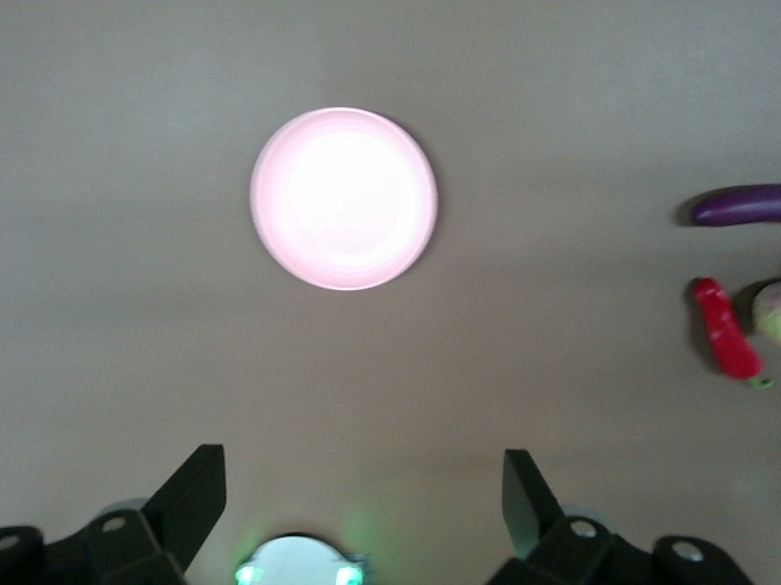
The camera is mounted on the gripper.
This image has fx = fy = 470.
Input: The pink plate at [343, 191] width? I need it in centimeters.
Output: I'd put it at 20.4 cm.
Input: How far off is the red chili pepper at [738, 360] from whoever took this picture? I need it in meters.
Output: It's roughly 0.543 m from the lens.
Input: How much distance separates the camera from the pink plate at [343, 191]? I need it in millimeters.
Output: Around 531 mm.
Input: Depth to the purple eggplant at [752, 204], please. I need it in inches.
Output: That's 19.1 in.
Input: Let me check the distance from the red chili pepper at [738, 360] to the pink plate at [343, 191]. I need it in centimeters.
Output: Roughly 49.5 cm.
